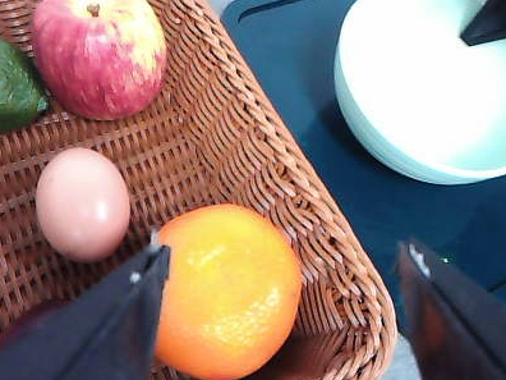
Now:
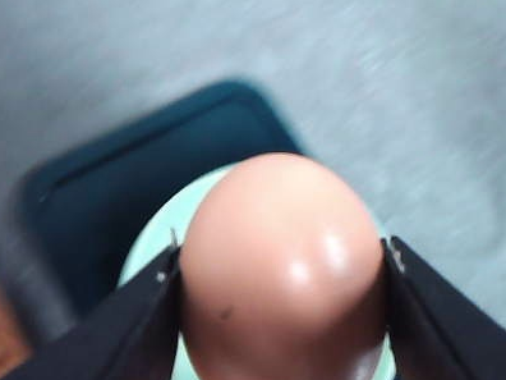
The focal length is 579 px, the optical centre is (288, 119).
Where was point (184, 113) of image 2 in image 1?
out of view
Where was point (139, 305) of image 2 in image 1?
on the gripper
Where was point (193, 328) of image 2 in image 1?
on the gripper
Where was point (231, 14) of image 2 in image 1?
out of view
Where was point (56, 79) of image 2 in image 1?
out of view
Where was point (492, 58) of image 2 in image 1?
out of view
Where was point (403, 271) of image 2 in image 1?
on the gripper
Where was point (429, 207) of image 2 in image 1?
out of view
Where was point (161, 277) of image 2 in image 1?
on the gripper
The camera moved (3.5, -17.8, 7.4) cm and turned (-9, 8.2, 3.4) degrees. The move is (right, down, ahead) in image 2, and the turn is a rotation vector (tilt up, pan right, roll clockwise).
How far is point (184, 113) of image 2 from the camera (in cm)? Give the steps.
Same point in image 1: out of view, so can't triangulate
Depth ≈ 37.2 cm
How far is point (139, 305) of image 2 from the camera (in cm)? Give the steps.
Same point in image 1: it moves with the camera, so can't triangulate
Depth ≈ 9.7 cm
